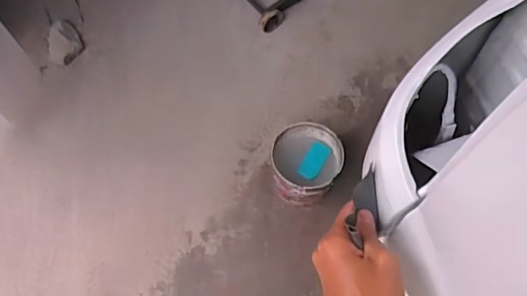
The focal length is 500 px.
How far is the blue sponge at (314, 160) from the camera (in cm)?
142.3
